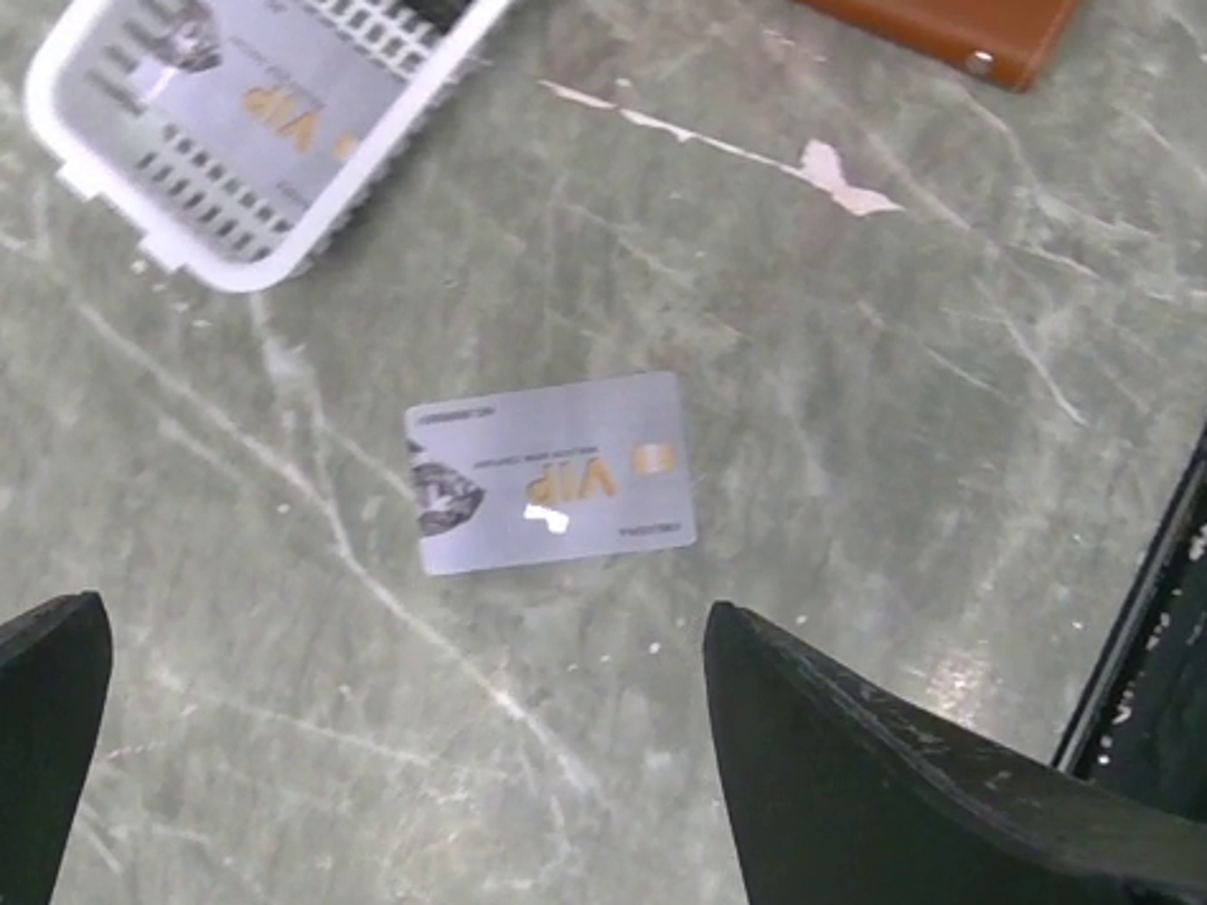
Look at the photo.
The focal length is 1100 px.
the grey-white card seen at (x=550, y=466) width, estimated (metres) ... 0.053
the grey-white card seen at (x=550, y=466) real-world length (metres) ... 0.084
real distance the grey-white card seen at (x=550, y=466) to the wallet seen at (x=969, y=6) (metres) ... 0.177
